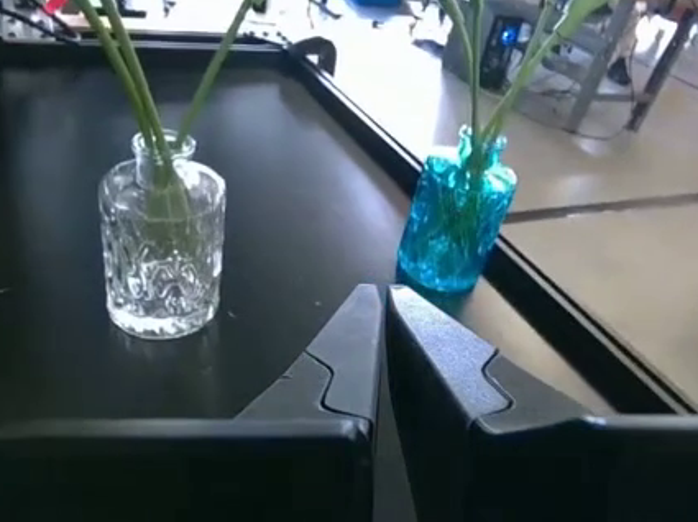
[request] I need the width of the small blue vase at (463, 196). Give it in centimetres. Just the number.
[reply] 6
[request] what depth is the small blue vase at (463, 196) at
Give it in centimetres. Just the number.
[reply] 34
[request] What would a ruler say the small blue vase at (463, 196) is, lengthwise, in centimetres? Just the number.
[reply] 9
